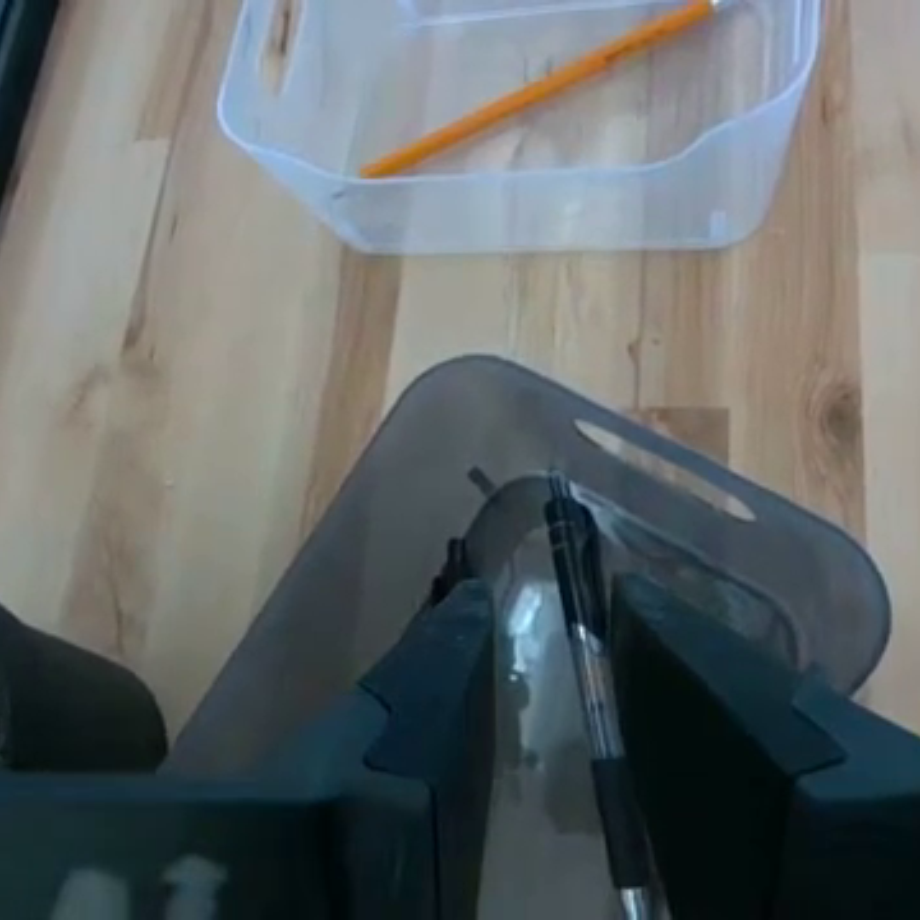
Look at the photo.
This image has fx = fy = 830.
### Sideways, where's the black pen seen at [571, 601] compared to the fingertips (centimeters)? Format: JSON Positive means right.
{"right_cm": 2.4}

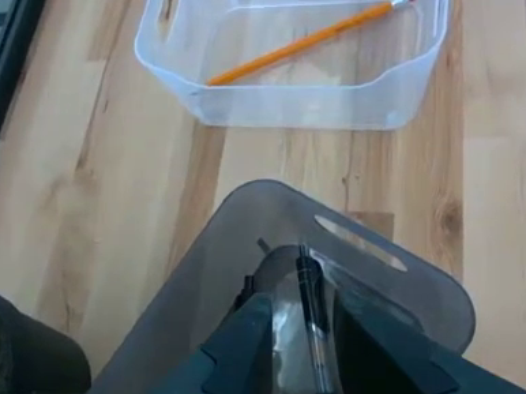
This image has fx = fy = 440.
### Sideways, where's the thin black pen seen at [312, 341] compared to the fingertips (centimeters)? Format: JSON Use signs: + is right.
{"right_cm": 2.4}

